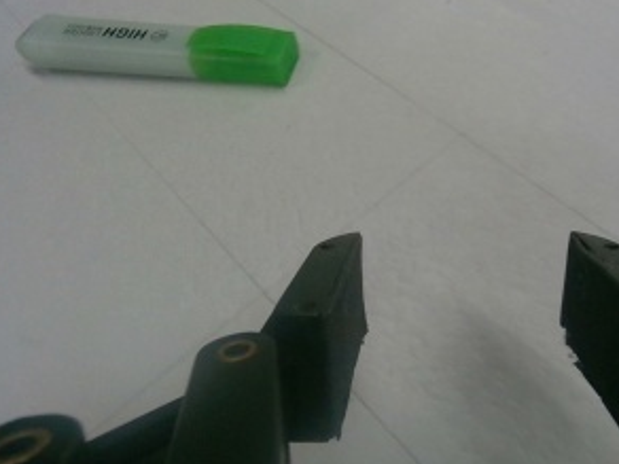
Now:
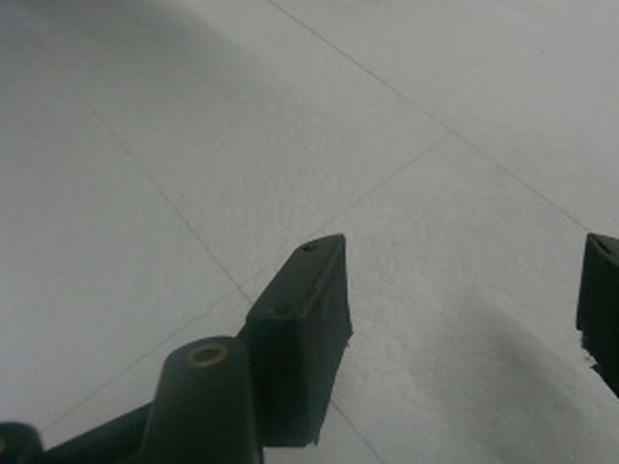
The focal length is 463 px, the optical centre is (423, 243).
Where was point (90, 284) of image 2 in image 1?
[123, 294]
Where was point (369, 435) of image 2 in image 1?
[396, 429]
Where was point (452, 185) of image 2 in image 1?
[464, 187]
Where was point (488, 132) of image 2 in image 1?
[497, 134]
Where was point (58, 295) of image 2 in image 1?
[93, 306]
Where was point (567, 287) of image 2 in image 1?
hidden
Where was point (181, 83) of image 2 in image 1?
[197, 97]
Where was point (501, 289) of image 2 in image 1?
[515, 286]
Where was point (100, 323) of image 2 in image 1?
[135, 331]
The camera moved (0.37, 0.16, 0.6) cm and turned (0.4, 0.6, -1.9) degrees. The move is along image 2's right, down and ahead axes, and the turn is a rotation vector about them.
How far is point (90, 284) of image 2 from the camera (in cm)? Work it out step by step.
Match in image 1: (123, 294)
Lens distortion: small
With the camera's turn undone = (123, 294) rotated by (-0.4, -0.6, 1.9) degrees = (114, 288)
Shift in x = 114 - 90 = 24 px
Pixels from centre = 114 - 423 = -309 px
Depth = (focal length × move right - pixels from centre × move ahead) / shift = (463 × 0.37 - (-309) × 0.6) / 24 = (171.31 - (-185.4)) / 24 = 356.71 / 24 = 14.9 cm
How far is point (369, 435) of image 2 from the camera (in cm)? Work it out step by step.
Match in image 1: (396, 429)
Lens distortion: small
With the camera's turn undone = (396, 429) rotated by (-0.4, -0.6, 1.9) degrees = (385, 432)
Shift in x = 385 - 369 = 16 px
Pixels from centre = 385 - 423 = -38 px
Depth = (focal length × move right - pixels from centre × move ahead) / shift = (463 × 0.37 - (-38) × 0.6) / 16 = (171.31 - (-22.8)) / 16 = 194.11 / 16 = 12.1 cm
